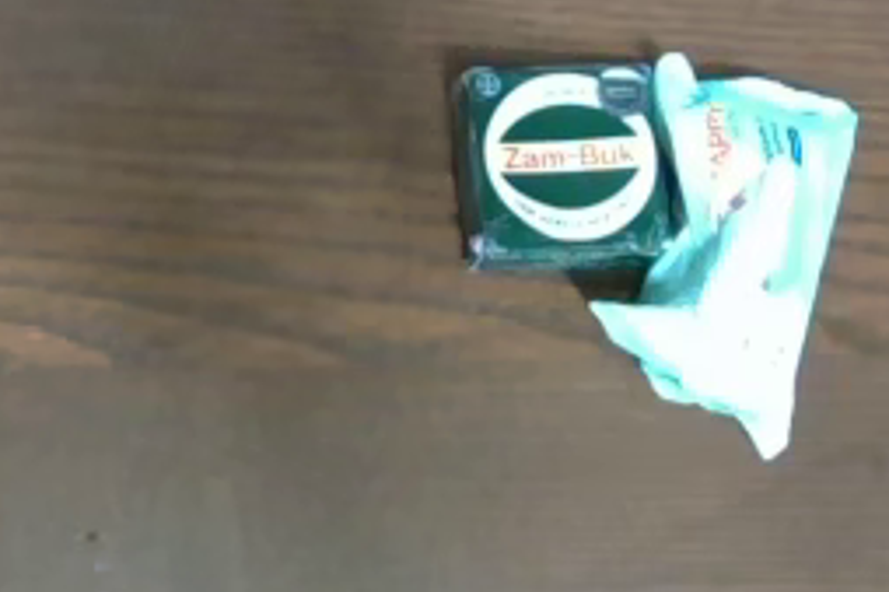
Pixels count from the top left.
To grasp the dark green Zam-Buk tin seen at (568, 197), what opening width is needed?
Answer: 6.4 cm
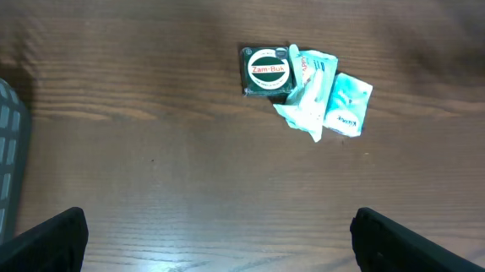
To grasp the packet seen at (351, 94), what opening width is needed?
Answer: 5.1 cm
